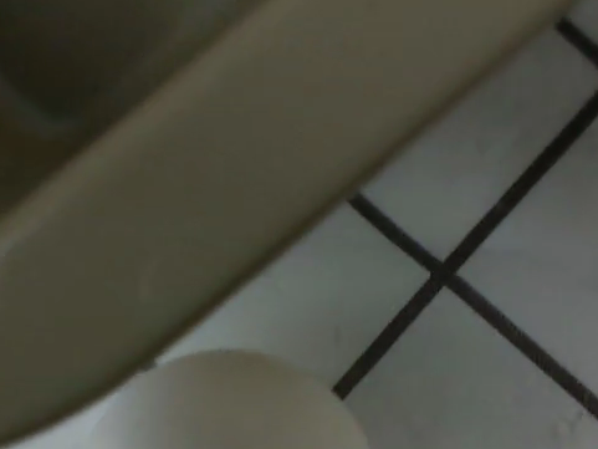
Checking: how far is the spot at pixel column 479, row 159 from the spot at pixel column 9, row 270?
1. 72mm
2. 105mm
2
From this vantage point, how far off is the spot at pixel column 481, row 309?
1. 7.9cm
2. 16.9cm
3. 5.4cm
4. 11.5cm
2
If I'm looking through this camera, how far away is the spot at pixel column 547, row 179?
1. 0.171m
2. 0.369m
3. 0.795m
1
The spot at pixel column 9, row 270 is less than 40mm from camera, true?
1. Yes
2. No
2
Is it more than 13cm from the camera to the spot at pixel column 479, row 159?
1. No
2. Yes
2
